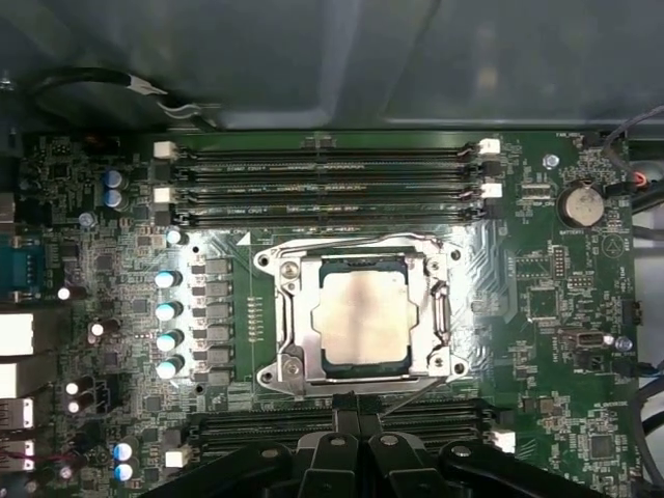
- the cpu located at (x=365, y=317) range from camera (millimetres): 195
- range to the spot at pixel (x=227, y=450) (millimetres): 192
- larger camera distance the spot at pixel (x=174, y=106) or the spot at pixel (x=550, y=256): spot at pixel (x=550, y=256)
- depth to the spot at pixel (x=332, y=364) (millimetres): 196
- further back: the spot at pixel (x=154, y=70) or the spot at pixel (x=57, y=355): spot at pixel (x=57, y=355)
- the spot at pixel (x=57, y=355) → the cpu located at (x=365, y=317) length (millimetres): 147
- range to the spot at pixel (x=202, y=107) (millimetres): 183
